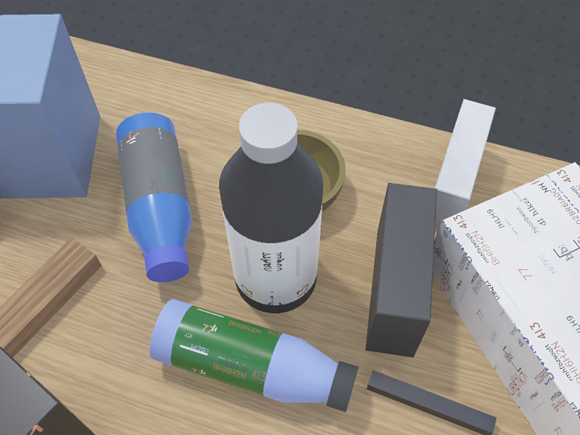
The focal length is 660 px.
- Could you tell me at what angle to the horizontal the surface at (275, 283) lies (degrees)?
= 90
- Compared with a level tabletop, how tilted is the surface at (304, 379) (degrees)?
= 31
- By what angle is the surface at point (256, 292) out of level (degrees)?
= 90
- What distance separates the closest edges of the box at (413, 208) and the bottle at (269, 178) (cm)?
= 4.1
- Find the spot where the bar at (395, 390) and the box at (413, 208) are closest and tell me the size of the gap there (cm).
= 1.6
